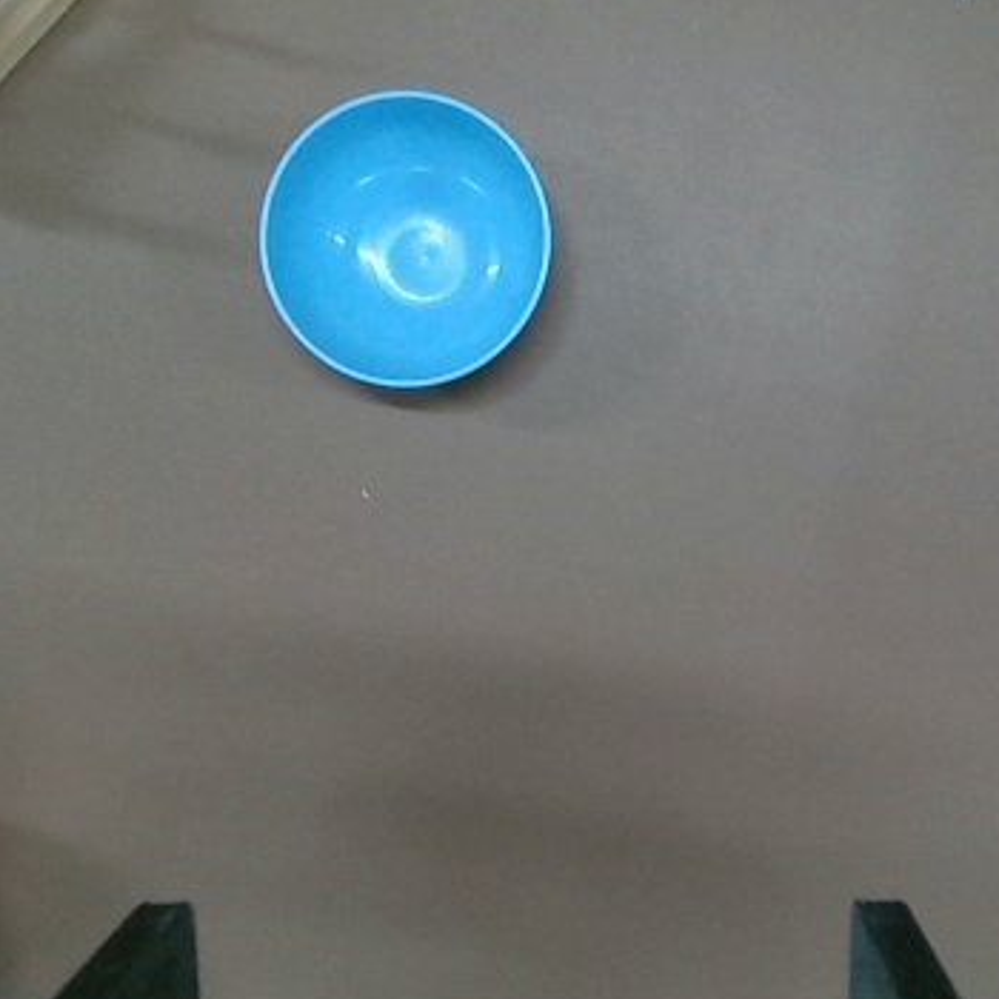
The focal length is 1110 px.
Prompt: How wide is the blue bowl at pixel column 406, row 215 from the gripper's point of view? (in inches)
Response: 5.3in.

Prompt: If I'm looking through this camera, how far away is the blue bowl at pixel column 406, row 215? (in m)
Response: 0.540m.

